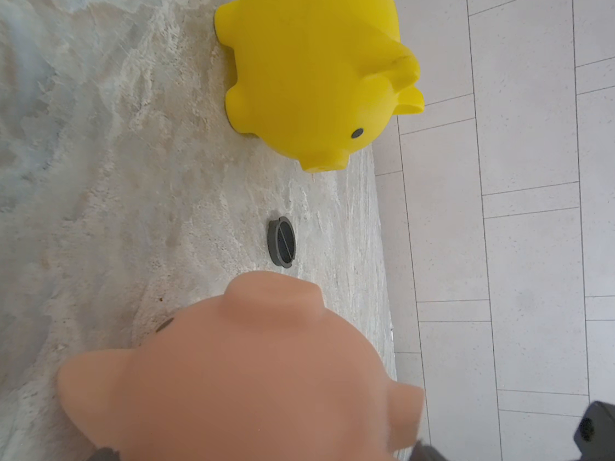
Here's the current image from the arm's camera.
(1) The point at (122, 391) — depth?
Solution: 98 millimeters
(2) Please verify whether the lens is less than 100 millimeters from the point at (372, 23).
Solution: no
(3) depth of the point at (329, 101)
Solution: 210 millimeters
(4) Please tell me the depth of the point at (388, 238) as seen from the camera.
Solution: 751 millimeters
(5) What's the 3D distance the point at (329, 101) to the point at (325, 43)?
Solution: 28 millimeters
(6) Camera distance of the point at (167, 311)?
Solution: 163 millimeters
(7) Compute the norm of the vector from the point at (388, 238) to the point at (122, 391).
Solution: 686 millimeters
